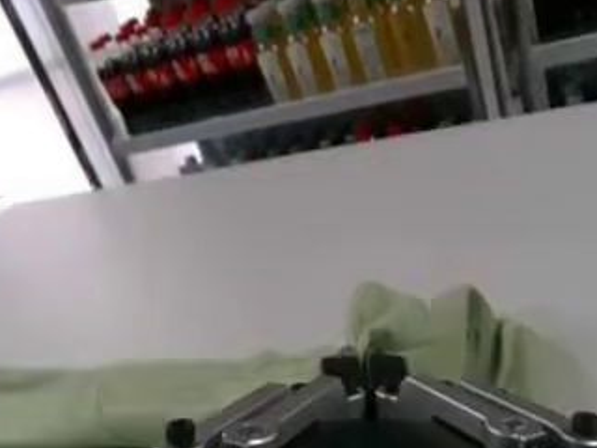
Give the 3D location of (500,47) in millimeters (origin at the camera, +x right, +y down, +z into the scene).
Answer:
(321, -279, 944)

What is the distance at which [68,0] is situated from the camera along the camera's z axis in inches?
56.03

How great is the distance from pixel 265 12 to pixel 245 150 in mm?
400

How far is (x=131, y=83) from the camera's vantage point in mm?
1426

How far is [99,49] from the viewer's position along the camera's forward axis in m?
1.440

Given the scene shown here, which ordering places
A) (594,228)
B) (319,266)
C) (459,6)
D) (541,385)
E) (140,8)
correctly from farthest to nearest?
1. (140,8)
2. (459,6)
3. (319,266)
4. (594,228)
5. (541,385)

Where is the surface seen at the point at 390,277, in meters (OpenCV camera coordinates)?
(0.061, 0.035, 0.398)

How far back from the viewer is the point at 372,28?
112.9cm

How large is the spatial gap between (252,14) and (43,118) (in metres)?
1.558

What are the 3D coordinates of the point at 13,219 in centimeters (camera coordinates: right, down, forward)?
(-39.7, -0.7, 89.0)

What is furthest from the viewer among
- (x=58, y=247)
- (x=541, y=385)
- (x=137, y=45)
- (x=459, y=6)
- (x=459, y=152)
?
(x=137, y=45)

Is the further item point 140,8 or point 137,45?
point 140,8

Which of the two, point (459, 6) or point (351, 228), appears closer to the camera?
point (351, 228)

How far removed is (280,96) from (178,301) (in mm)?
864

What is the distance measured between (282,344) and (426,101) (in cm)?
102.8

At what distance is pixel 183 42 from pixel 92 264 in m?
0.827

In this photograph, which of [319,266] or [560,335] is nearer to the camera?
[560,335]

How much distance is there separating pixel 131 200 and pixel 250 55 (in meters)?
0.599

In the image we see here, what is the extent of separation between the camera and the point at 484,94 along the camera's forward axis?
38.95 inches

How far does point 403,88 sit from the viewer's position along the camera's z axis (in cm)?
112.7

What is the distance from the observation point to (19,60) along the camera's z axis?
239.3cm

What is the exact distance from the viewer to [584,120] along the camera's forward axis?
517 millimetres

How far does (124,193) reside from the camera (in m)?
0.814
